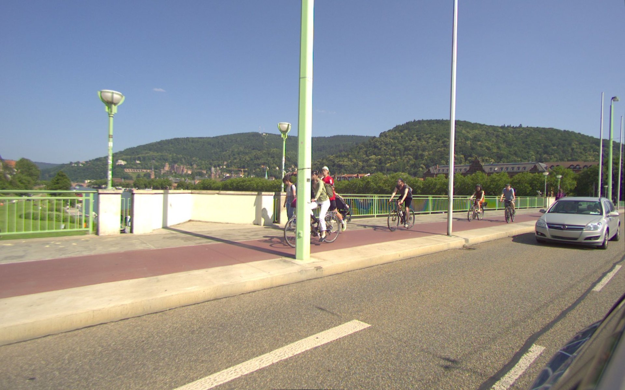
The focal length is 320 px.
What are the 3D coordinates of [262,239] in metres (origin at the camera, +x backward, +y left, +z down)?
(-8.17, 1.15, 1.16)

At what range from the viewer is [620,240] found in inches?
423

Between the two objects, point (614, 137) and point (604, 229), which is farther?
point (614, 137)

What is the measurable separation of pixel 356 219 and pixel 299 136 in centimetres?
790

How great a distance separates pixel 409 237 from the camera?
30.0ft

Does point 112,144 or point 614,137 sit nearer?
point 112,144

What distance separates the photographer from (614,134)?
3115 centimetres

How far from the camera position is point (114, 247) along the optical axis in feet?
21.5

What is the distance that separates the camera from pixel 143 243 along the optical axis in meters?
7.05

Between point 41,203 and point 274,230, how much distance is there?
566 centimetres

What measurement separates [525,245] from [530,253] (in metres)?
1.42

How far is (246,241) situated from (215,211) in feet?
12.7

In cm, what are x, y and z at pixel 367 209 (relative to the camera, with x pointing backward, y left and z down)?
(-1463, -266, 80)

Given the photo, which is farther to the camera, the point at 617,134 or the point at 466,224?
the point at 617,134

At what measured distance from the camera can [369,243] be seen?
315 inches

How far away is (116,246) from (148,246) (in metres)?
0.65

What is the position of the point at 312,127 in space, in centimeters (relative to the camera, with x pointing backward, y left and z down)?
(-633, -8, -121)

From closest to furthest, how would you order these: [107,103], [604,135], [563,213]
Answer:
[107,103] < [563,213] < [604,135]

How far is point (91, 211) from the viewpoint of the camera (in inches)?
313

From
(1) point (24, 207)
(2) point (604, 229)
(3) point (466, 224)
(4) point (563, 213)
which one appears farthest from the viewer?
(3) point (466, 224)

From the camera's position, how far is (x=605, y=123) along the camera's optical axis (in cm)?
2716

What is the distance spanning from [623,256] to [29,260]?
12668mm

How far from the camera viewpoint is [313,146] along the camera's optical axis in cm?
623
